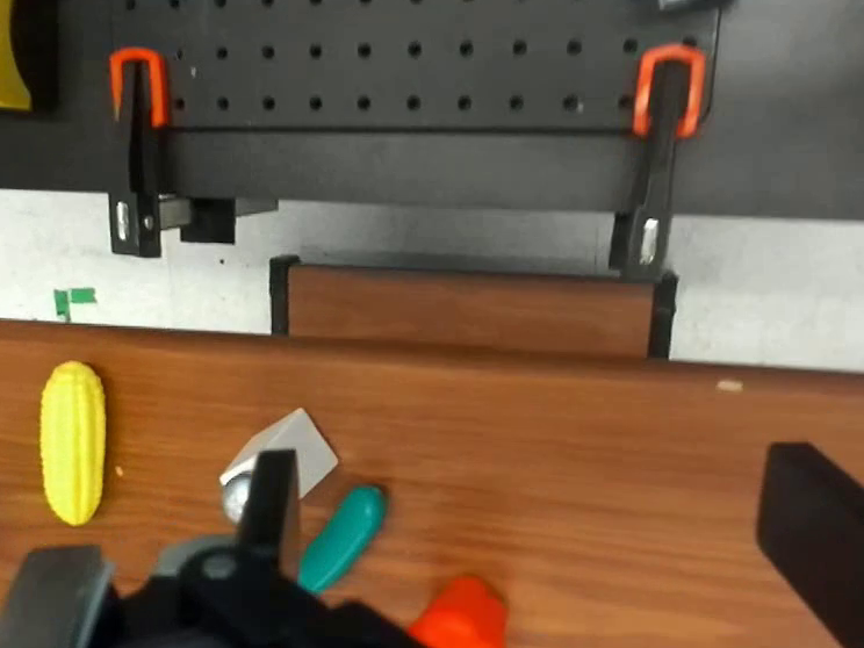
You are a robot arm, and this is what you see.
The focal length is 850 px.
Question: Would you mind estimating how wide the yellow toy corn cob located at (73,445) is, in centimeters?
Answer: Approximately 3.6 centimeters.

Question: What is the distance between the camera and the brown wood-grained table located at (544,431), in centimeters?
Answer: It's about 42.2 centimeters away.

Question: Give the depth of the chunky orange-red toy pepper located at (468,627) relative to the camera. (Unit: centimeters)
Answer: Roughly 39.2 centimeters.

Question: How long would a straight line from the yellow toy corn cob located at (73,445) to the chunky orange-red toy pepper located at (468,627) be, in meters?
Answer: I'd say 0.234 meters.

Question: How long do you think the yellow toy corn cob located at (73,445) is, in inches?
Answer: It's 3.6 inches long.

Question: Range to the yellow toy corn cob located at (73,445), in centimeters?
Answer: It's about 46.5 centimeters away.

